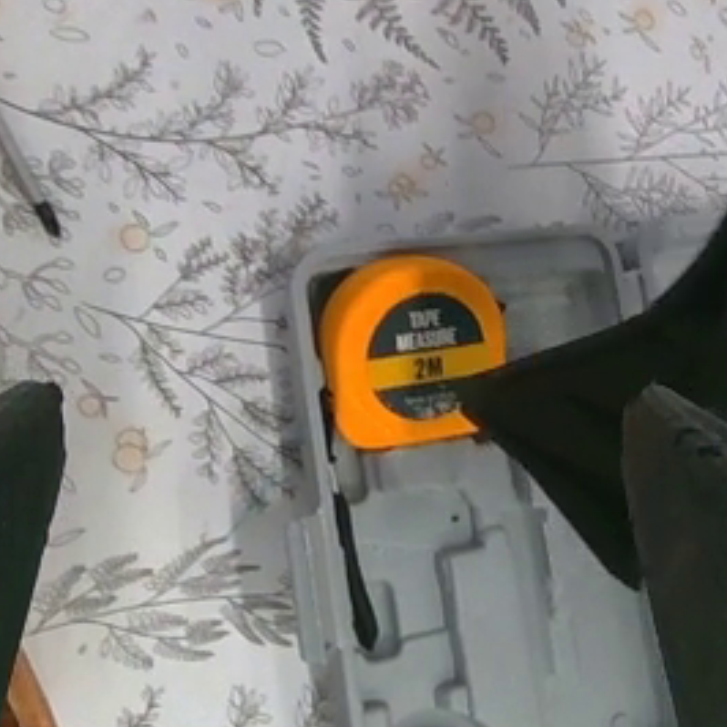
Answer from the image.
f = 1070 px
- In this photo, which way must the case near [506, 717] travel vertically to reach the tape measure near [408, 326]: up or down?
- Up.
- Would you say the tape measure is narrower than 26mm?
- No.
